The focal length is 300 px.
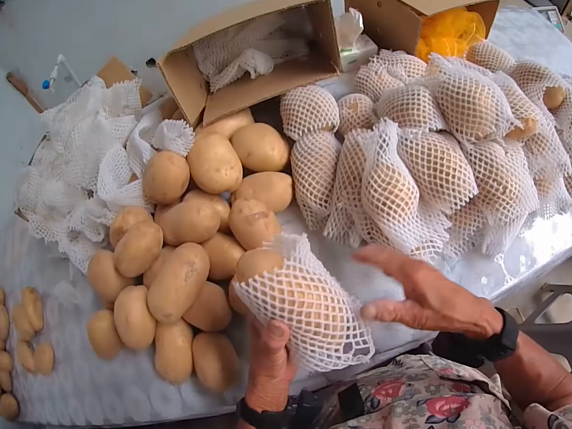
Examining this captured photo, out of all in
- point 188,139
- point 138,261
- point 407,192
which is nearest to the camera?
point 407,192

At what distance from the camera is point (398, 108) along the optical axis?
1.224 feet

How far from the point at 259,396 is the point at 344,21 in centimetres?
67.5

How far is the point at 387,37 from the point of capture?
20.81 inches

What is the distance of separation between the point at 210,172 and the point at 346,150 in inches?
8.04

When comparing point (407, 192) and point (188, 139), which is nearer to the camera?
point (407, 192)

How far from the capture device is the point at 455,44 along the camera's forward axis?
459mm

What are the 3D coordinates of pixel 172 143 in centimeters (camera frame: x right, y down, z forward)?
(-17.8, -10.8, 42.2)

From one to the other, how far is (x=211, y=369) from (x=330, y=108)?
0.432m

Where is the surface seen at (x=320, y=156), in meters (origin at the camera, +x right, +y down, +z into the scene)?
(0.049, -0.087, 0.434)

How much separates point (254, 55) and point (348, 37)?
0.205m

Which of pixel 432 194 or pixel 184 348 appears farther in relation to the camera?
pixel 184 348

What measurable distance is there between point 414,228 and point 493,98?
0.685 feet

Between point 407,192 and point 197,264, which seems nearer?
point 407,192

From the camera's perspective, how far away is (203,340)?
397mm

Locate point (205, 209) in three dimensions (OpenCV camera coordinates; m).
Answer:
(-0.112, -0.008, 0.397)

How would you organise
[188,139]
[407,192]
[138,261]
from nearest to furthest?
[407,192] → [138,261] → [188,139]

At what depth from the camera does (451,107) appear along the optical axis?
32.9cm

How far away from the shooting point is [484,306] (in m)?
0.230

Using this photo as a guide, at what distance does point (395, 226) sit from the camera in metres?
0.343

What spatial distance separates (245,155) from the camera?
46.7 cm

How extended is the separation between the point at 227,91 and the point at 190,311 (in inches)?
16.17

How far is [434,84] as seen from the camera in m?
0.354
